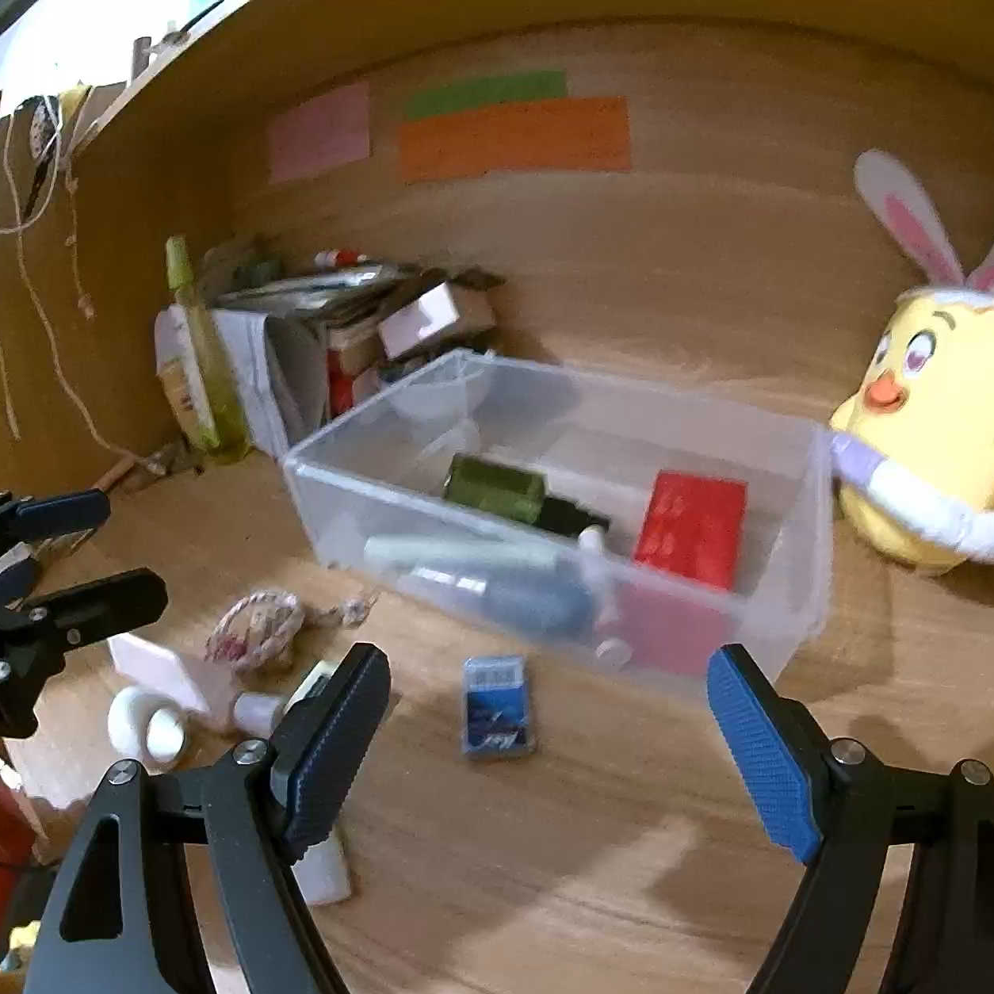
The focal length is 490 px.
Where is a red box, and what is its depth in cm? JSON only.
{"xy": [693, 524], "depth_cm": 26.0}
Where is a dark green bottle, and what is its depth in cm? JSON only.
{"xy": [495, 488], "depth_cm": 25.9}
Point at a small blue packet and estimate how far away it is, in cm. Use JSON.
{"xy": [499, 706], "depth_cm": 19.8}
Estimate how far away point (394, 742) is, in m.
0.19
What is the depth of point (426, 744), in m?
0.19
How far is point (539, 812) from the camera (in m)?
0.17
